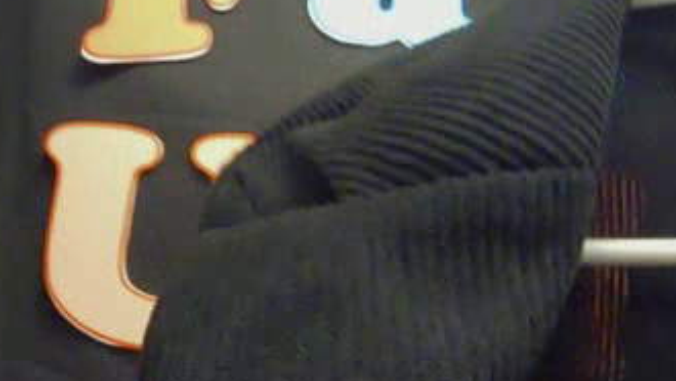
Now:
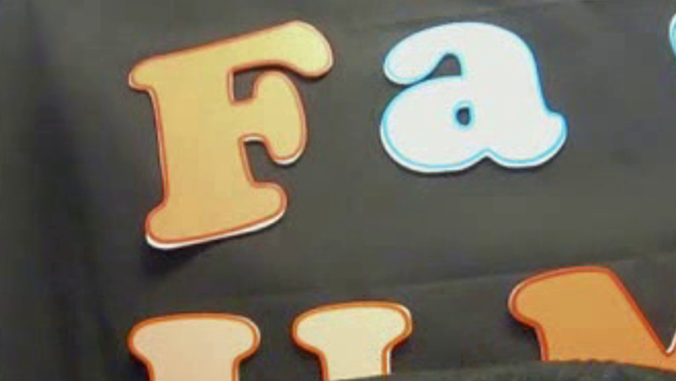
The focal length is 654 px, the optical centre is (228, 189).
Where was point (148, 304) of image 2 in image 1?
[69, 108]
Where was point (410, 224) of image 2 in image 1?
[316, 79]
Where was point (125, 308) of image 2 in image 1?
[49, 108]
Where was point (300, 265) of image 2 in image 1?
[210, 95]
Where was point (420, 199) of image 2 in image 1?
[330, 61]
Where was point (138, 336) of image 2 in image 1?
[54, 137]
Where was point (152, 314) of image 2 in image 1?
[71, 118]
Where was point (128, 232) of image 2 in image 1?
[66, 44]
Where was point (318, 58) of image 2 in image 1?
out of view
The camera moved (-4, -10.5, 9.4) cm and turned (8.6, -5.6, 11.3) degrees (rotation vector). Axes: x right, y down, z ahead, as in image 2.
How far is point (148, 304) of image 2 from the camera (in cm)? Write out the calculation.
In image 1: (69, 108)
Lens distortion: too large to triangulate
Depth: about 74.7 cm
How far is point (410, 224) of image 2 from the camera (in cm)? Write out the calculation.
In image 1: (316, 79)
Lens distortion: too large to triangulate
Depth: about 71.1 cm
